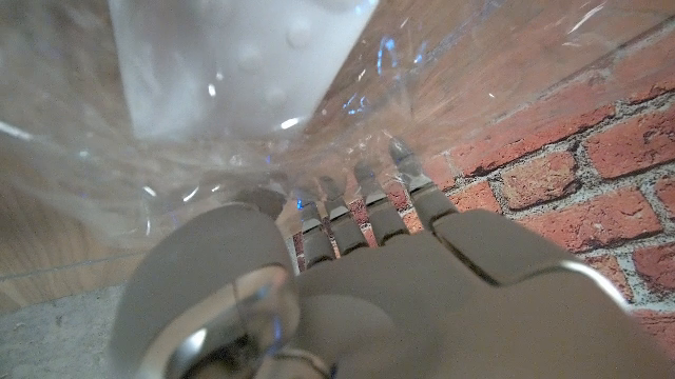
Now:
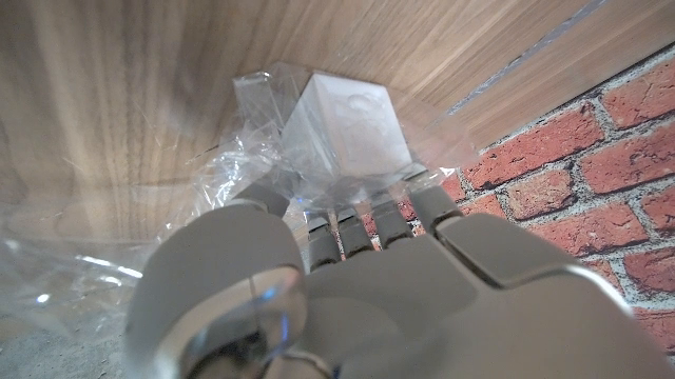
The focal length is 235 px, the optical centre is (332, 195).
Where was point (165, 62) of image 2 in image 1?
out of view
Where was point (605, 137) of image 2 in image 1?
[616, 112]
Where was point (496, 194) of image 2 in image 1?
[489, 181]
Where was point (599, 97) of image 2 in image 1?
[610, 67]
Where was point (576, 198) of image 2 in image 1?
[580, 184]
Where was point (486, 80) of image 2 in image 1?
out of view
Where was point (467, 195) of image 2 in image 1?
[457, 182]
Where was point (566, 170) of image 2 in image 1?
[570, 151]
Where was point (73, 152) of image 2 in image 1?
out of view
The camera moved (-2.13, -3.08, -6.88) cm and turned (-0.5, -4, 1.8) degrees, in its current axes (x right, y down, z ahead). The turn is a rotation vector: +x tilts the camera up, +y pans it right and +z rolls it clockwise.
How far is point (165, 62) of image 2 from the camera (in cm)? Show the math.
In image 1: out of view, so can't triangulate
Estimated depth ≈ 8.7 cm
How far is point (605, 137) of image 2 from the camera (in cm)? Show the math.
In image 1: (616, 112)
Lens distortion: small
Corrected for the turn = (616, 112) rotated by (0.5, 4, -1.8) degrees = (658, 92)
Disparity in x = 658 - 605 = 53 px
Pixels from centre = 658 - 332 = 326 px
Depth = (focal length * move right - pixels from centre * move ahead) / disparity = (235 * (-2.13) - 326 * (-6.88)) / 53 = (-500.55 - (-2242.88)) / 53 = 1742.33 / 53 = 32.9 cm
